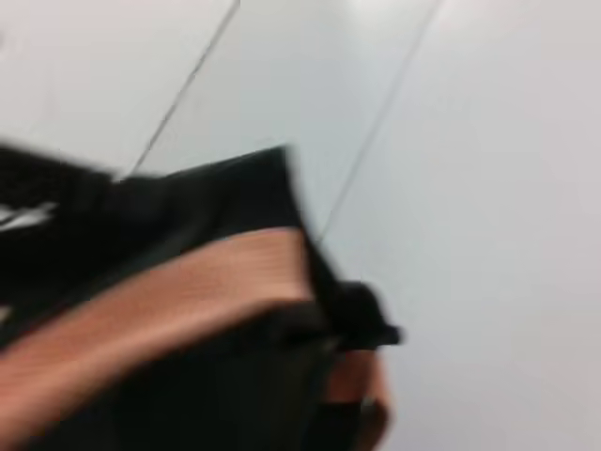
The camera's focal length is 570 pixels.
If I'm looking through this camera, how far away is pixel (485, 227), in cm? 49.2 cm
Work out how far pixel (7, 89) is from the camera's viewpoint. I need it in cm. 74.0 cm
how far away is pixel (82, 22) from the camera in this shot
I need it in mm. 749 mm
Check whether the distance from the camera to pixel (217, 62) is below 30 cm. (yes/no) No
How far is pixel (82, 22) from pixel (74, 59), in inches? 2.0 in
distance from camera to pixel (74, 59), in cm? 74.6 cm
